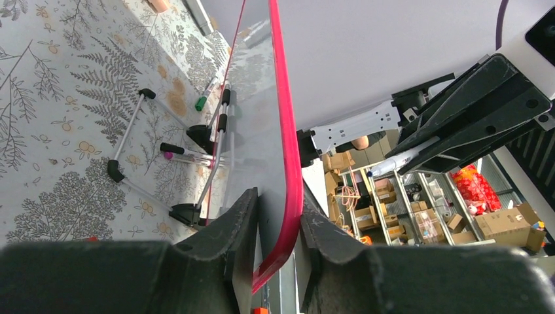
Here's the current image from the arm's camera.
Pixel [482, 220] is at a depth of 3.468 m.
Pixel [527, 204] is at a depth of 3.448 m.
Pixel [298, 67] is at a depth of 0.890 m.
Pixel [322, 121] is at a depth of 1.078 m.
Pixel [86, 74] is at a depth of 0.323 m.
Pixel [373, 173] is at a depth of 0.200 m.
